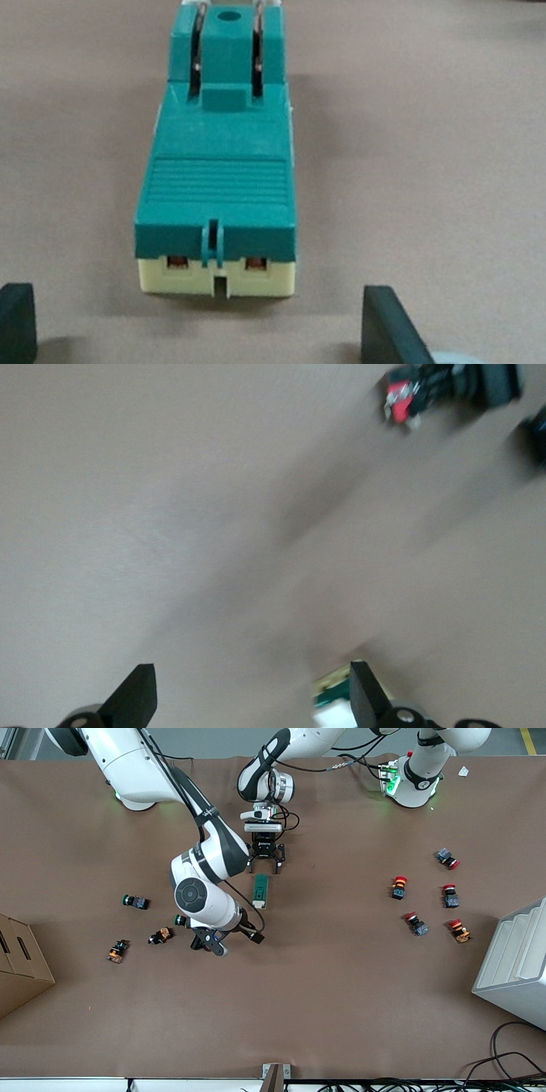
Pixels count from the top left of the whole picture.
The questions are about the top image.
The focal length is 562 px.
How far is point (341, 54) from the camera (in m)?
0.28
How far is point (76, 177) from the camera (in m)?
0.20
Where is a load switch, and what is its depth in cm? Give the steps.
Pixel: (215, 146)
Edges: (155, 132), (292, 132)
Apparent size = 292 - 155 = 137 px
Physical size ≈ 4.2 cm
Distance = focal length * physical size / apparent size = 562 * 4.2 / 137 = 17.2 cm
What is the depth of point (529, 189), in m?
0.20
